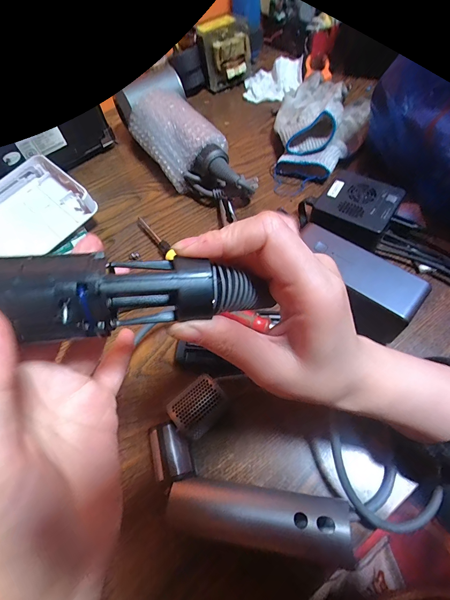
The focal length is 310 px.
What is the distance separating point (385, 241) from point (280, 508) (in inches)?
11.56

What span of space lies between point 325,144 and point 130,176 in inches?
11.08

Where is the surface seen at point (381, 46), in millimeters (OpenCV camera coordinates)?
(304, -492, 596)

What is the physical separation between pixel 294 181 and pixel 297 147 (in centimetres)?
4.9

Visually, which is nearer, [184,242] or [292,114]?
[184,242]

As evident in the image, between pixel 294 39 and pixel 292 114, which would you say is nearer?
pixel 292 114

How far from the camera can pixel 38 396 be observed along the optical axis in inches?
5.14

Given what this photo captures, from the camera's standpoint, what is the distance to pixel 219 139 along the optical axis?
402mm

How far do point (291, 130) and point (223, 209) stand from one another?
163 millimetres

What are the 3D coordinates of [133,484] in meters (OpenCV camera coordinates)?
(-0.076, 0.153, 0.256)

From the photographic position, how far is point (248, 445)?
0.266m

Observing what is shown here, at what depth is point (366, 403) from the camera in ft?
0.559

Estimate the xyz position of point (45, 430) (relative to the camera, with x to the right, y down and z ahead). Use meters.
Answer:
(-0.075, 0.054, 0.128)

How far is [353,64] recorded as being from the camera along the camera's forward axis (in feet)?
2.234

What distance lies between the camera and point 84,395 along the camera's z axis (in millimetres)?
145

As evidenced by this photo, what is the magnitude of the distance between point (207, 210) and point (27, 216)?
0.229 metres

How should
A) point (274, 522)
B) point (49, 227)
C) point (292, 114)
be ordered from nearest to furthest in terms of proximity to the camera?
point (274, 522) < point (49, 227) < point (292, 114)

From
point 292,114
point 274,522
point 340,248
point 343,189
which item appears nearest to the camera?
point 274,522

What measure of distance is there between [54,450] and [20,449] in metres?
0.036

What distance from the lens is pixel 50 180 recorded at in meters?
0.408

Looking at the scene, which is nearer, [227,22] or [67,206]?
[67,206]

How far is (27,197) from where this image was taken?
40.5 cm

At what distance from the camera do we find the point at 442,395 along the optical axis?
7.26 inches
